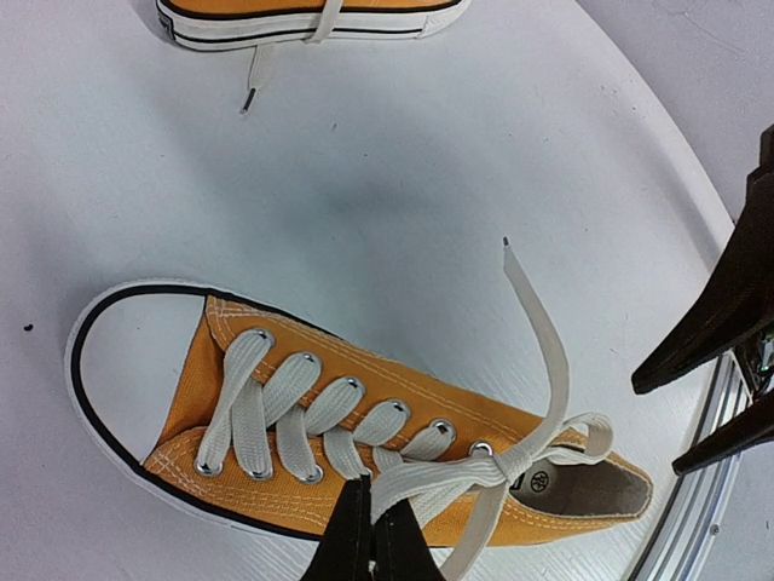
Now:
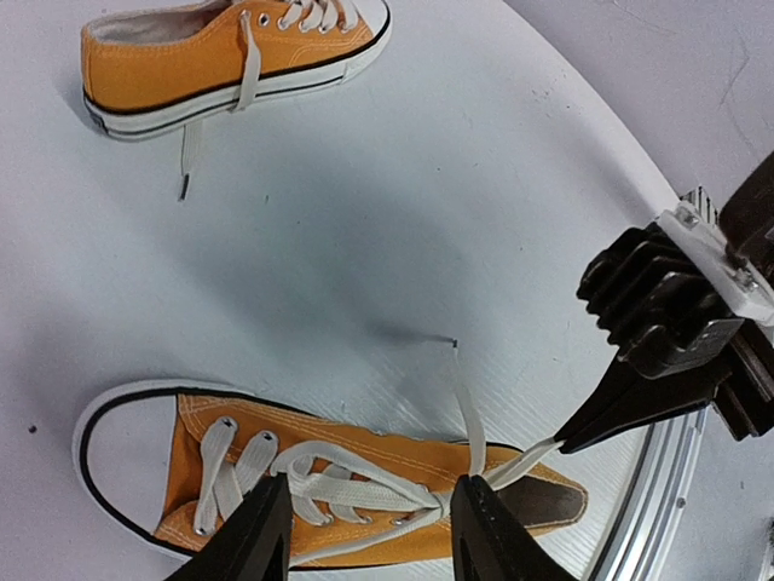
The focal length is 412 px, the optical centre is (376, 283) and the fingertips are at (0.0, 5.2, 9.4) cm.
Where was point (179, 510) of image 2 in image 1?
[182, 435]
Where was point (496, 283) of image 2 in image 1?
[558, 257]
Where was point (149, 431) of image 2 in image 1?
[165, 329]
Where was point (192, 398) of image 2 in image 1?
[224, 303]
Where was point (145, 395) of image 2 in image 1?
[168, 290]
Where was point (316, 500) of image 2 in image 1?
[359, 445]
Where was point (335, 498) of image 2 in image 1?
[383, 446]
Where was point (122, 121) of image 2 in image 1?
[193, 25]
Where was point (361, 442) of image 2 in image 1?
[419, 384]
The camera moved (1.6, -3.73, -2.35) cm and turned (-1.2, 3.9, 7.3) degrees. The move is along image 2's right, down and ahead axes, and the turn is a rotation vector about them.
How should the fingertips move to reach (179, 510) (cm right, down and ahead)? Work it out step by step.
Same point in image 1: (182, 435)
Lens distortion: too large to triangulate
Depth by eye ≈ 13.6 cm
Right of the camera ≈ -7.9 cm
Down from the camera ≈ 9.1 cm
From the fingertips = (right, down, depth) - fingertips = (-7.9, 9.1, 13.6) - (0.0, 5.2, 9.4) = (-7.9, 3.9, 4.2) cm
If I closed now, would that point be between the fingertips? no
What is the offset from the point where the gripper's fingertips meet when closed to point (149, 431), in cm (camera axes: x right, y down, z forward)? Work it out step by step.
Same point in image 1: (165, 329)
Lens distortion: too large to triangulate
Depth by eye ≈ 14.0 cm
Right of the camera ≈ -9.1 cm
Down from the camera ≈ 5.9 cm
From the fingertips = (right, down, depth) - fingertips = (-9.1, 5.9, 14.0) - (0.0, 5.2, 9.4) = (-9.1, 0.7, 4.6) cm
If I closed now, would that point be between the fingertips? no
